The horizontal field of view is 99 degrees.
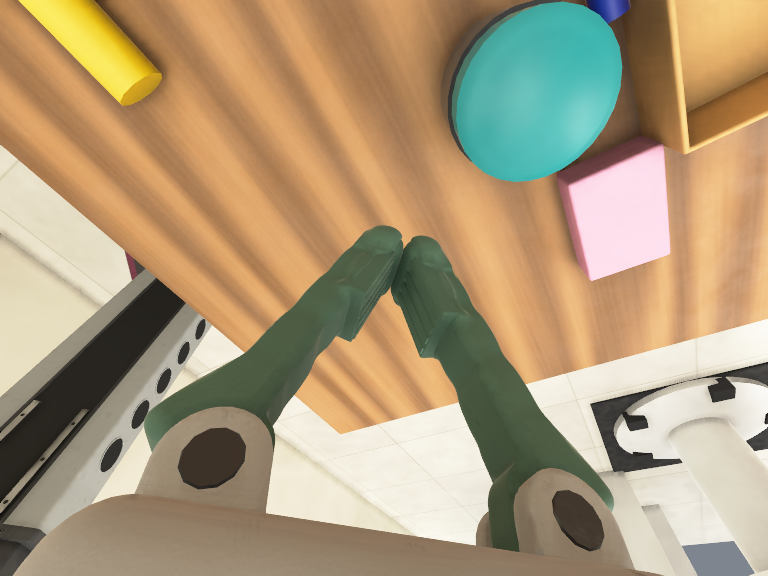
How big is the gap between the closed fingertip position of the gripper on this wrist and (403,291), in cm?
1.6

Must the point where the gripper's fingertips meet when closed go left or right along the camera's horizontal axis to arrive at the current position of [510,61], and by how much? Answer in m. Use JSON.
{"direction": "right", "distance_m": 0.044}

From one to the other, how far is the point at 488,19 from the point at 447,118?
0.04 meters

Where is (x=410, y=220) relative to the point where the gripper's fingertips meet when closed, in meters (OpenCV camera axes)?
(0.014, -0.037, 0.102)

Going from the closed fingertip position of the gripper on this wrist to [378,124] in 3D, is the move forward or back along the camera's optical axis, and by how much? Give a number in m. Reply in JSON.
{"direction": "forward", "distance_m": 0.065}

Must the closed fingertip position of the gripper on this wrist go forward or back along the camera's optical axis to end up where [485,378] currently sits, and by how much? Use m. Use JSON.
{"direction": "back", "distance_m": 0.049}

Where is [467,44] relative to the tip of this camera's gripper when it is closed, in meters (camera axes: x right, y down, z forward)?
(0.032, -0.096, 0.011)

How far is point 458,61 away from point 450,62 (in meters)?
0.03

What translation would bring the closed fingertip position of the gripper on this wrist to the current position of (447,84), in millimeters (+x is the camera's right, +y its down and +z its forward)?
(26, -88, 26)

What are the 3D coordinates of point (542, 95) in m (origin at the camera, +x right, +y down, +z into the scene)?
(0.064, -0.078, 0.134)

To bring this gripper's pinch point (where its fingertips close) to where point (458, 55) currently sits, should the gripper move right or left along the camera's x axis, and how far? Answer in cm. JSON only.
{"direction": "right", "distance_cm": 2.9}

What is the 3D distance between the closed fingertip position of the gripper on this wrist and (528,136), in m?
0.08

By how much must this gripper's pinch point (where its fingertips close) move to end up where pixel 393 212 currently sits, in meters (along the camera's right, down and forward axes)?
(0.001, -0.042, 0.099)

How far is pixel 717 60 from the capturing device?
171mm

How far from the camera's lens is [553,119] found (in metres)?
0.14

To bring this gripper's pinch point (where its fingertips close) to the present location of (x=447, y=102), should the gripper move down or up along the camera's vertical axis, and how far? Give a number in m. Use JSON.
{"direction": "up", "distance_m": 0.077}

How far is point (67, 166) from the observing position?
226 millimetres

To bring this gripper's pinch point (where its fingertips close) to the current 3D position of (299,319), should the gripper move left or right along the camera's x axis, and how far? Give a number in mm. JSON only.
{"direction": "left", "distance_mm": 27}

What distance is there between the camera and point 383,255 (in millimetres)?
114

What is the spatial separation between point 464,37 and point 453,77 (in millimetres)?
33
